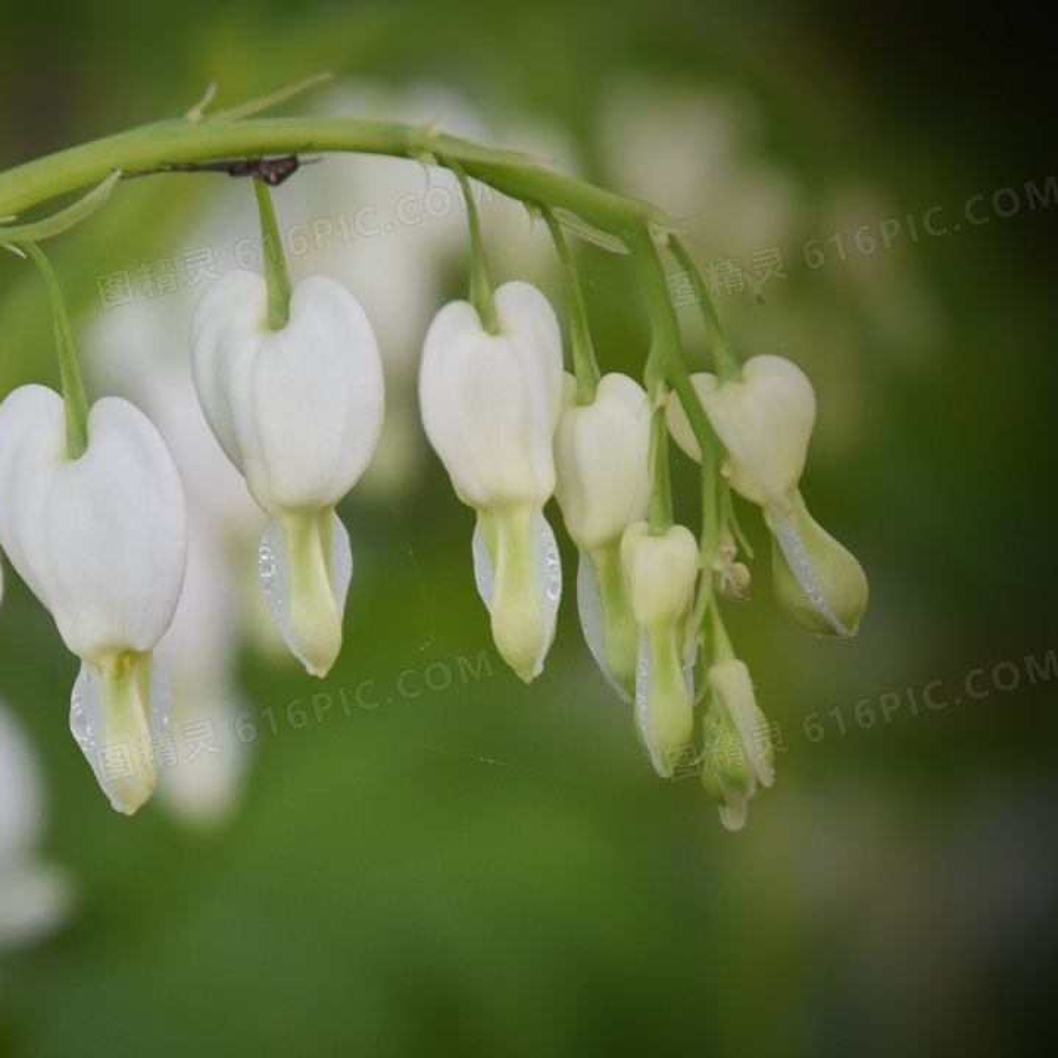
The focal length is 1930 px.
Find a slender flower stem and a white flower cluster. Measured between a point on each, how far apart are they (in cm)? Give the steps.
Slender flower stem: pixel (682, 387), depth ≈ 12.6 cm
White flower cluster: pixel (115, 609), depth ≈ 11.8 cm
Offset across the image ≈ 3.9 cm
Depth offset = 12.6 − 11.8 = 0.8 cm
Distance = √(offset across the image² + depth offset²) = √(3.9² + 0.8²) = 4.0 cm
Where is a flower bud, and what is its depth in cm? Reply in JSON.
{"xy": [773, 483], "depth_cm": 12.7}
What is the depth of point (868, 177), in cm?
13.3
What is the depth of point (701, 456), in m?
0.13
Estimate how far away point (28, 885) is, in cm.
13.0
